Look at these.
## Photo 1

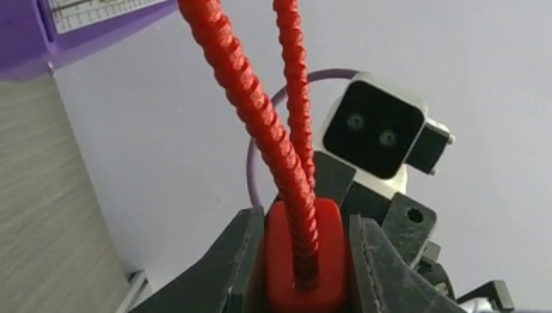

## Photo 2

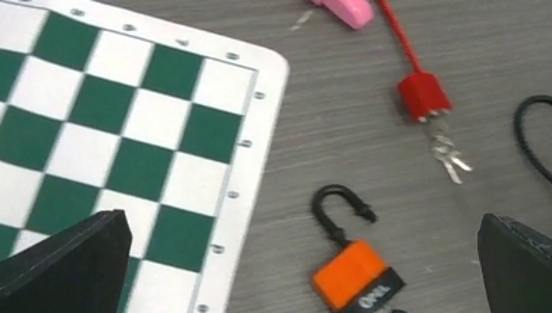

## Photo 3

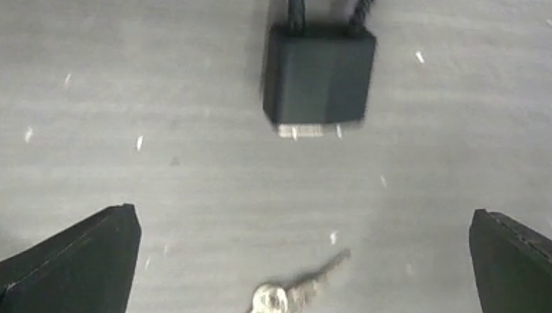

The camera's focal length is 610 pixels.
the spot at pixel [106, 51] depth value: 19.1 centimetres
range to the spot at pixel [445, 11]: 21.3 centimetres
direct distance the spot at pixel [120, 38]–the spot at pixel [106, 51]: 0.6 centimetres
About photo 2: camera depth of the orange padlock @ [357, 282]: 37.0 centimetres
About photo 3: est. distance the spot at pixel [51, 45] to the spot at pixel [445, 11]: 13.3 centimetres
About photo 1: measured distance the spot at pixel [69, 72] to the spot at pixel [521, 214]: 62.9 centimetres
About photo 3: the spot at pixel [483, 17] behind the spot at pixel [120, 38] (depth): 3.0 centimetres
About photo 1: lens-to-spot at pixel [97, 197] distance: 81.3 centimetres
